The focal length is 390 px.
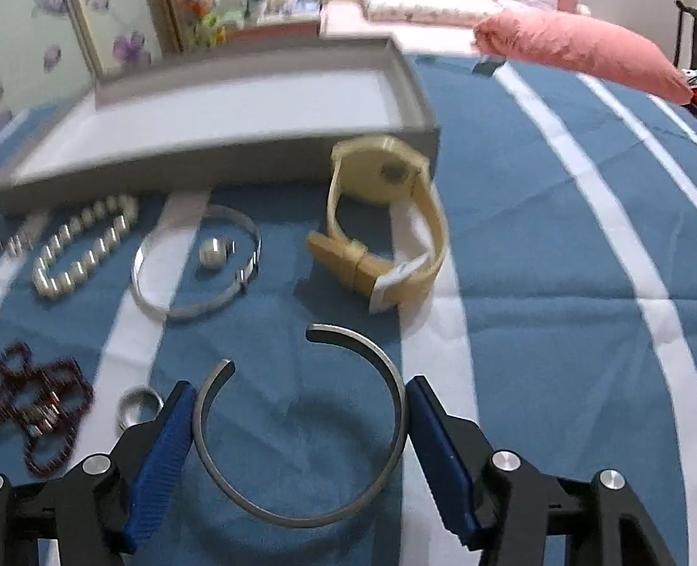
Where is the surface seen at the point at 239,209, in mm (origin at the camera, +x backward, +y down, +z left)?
(-207, -41, 60)

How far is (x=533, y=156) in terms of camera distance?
0.787ft

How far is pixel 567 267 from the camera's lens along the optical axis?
0.577 ft

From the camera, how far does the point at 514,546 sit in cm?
5.0

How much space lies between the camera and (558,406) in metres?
0.13

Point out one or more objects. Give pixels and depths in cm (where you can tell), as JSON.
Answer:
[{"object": "open silver cuff bangle", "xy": [303, 518]}, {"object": "beige watch", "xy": [385, 231], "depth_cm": 19.3}, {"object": "thin silver bangle", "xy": [151, 300]}, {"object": "dark red bead string", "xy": [44, 420]}, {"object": "small ring", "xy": [139, 404]}, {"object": "pearl bracelet", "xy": [82, 250]}]

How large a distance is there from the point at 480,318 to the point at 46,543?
0.20m

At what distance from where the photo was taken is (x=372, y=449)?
0.13 m

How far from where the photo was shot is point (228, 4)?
1.72 meters

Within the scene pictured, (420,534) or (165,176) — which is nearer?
(420,534)

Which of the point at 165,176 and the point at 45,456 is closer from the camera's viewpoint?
the point at 45,456

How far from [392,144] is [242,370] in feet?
0.40

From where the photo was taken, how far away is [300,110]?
28.0cm

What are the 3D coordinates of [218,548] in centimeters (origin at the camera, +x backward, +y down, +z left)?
(-10.2, 8.9, 4.1)

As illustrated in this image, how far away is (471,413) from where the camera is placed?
0.436ft

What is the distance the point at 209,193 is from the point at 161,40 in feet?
7.11

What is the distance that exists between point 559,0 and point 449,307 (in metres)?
2.40

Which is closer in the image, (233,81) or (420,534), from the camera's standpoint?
(420,534)
